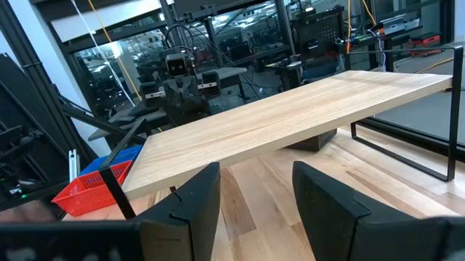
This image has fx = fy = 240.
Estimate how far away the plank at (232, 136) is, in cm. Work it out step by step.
Real span ≈ 40.3 cm
Endpoints: (130, 171), (415, 74)
Span in pixels = sqrt((415 - 130)^2 + (171 - 74)^2) = 301 px
Distance = focal length * real span / span in pixels = 240 * 40.3 / 301 = 32.1 cm
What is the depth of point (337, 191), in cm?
7.5
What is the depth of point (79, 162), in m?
0.74
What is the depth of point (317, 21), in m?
2.53
